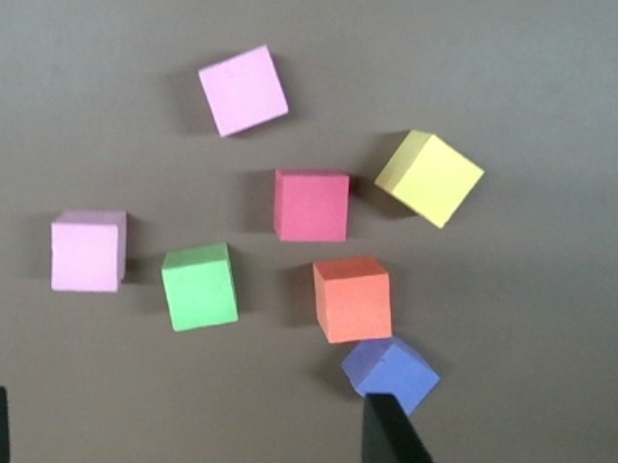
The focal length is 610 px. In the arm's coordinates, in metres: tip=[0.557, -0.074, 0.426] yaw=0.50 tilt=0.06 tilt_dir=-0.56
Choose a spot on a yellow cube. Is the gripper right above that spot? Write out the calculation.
Yellow cube: pixel (428, 173)
Spot straight below the gripper: (202, 198)
Offset right in the picture ≈ 0.204 m
Offset up in the picture ≈ 0.025 m
Picture right, in the arm's axes = (cos(yaw), sin(yaw)) = (cos(0.50), sin(0.50)) = (0.878, 0.479)
Picture up, in the arm's axes = (-sin(yaw), cos(yaw)) = (-0.479, 0.878)
Move = offset right · picture right + offset up · picture up = 0.204 · (0.878, 0.479) + 0.025 · (-0.479, 0.878) = (0.167, 0.120) m
Target = tip + move = (0.557, -0.074) + (0.167, 0.120) = (0.724, 0.046) m
Distance to move = √(0.167² + 0.120²) = 0.206 m
Lined up (within 0.02 m)? 0.206 ≥ 0.02, so no
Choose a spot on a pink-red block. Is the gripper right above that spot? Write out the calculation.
Pink-red block: pixel (310, 197)
Spot straight below the gripper: (202, 198)
Offset right in the picture ≈ 0.097 m
Offset up in the picture ≈ 0.006 m
Picture right, in the arm's axes = (cos(yaw), sin(yaw)) = (cos(0.50), sin(0.50)) = (0.878, 0.479)
Picture up, in the arm's axes = (-sin(yaw), cos(yaw)) = (-0.479, 0.878)
Move = offset right · picture right + offset up · picture up = 0.097 · (0.878, 0.479) + 0.006 · (-0.479, 0.878) = (0.082, 0.052) m
Target = tip + move = (0.557, -0.074) + (0.082, 0.052) = (0.639, -0.022) m
Distance to move = √(0.082² + 0.052²) = 0.097 m
Lined up (within 0.02 m)? 0.097 ≥ 0.02, so no
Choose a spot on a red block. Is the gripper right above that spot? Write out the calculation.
Red block: pixel (352, 286)
Spot straight below the gripper: (202, 198)
Offset right in the picture ≈ 0.136 m
Offset up in the picture ≈ -0.078 m
Picture right, in the arm's axes = (cos(yaw), sin(yaw)) = (cos(0.50), sin(0.50)) = (0.878, 0.479)
Picture up, in the arm's axes = (-sin(yaw), cos(yaw)) = (-0.479, 0.878)
Move = offset right · picture right + offset up · picture up = 0.136 · (0.878, 0.479) + (-0.078) · (-0.479, 0.878) = (0.157, -0.003) m
Target = tip + move = (0.557, -0.074) + (0.157, -0.003) = (0.714, -0.077) m
Distance to move = √(0.157² + (-0.003)²) = 0.157 m
Lined up (within 0.02 m)? 0.157 ≥ 0.02, so no
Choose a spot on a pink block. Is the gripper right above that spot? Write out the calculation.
Pink block: pixel (242, 86)
Spot straight below the gripper: (202, 198)
Offset right in the picture ≈ 0.038 m
Offset up in the picture ≈ 0.105 m
Picture right, in the arm's axes = (cos(yaw), sin(yaw)) = (cos(0.50), sin(0.50)) = (0.878, 0.479)
Picture up, in the arm's axes = (-sin(yaw), cos(yaw)) = (-0.479, 0.878)
Move = offset right · picture right + offset up · picture up = 0.038 · (0.878, 0.479) + 0.105 · (-0.479, 0.878) = (-0.017, 0.110) m
Target = tip + move = (0.557, -0.074) + (-0.017, 0.110) = (0.540, 0.036) m
Distance to move = √((-0.017)² + 0.110²) = 0.111 m
Lined up (within 0.02 m)? 0.111 ≥ 0.02, so no
